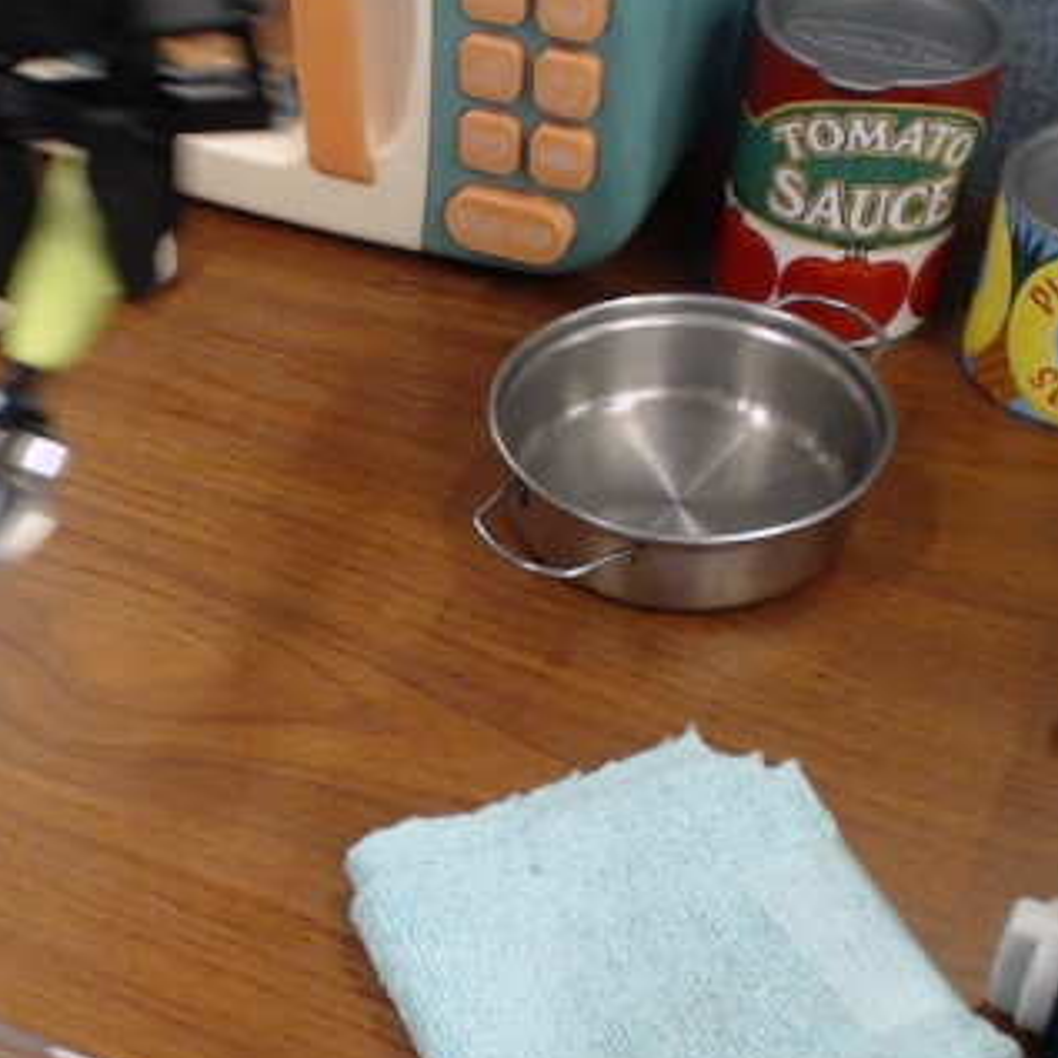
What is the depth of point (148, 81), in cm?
40.8
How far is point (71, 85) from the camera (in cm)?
42.0
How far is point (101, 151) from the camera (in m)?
0.41
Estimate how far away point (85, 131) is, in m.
0.42
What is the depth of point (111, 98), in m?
0.41
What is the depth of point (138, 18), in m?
0.40
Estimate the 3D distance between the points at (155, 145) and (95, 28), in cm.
2.5
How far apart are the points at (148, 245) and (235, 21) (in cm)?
5.5
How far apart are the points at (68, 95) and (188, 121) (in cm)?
2.6
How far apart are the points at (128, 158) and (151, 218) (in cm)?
1.6
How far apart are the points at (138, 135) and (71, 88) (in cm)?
2.3
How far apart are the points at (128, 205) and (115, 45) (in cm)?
3.6
